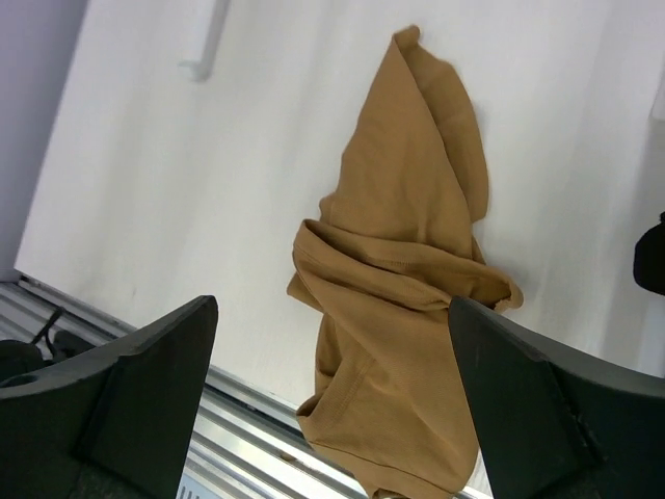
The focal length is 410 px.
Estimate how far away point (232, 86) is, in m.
0.51
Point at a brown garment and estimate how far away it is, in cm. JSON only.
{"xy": [391, 250], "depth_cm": 35.8}
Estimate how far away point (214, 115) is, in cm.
51.1
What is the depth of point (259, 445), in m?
0.43
